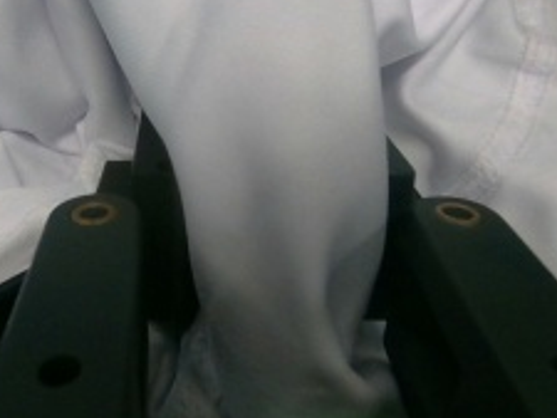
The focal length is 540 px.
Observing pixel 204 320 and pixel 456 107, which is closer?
pixel 204 320

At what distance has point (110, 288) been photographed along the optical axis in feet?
0.207

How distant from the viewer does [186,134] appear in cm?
8.1

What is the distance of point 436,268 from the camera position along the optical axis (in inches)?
2.90

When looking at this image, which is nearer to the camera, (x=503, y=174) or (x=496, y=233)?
(x=496, y=233)

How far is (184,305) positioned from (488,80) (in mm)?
78

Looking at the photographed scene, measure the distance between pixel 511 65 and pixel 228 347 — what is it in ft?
0.273

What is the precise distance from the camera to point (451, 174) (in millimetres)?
113

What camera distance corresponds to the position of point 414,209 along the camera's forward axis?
8.4 centimetres

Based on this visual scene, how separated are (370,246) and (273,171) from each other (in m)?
0.020

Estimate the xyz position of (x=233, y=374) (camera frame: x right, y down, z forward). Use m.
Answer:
(-0.007, 0.026, 0.086)

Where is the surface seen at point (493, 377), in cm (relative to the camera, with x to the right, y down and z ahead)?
(2.2, 1.7, 5.9)

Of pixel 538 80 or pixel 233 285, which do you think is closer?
pixel 233 285

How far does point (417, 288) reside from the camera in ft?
0.257

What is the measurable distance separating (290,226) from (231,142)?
15 millimetres

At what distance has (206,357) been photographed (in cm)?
8.9

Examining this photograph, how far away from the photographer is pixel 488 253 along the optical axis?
75 mm

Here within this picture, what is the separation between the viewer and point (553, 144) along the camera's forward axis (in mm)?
115

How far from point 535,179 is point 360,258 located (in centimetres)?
4.9

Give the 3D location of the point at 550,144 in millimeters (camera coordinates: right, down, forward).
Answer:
(54, -13, 115)
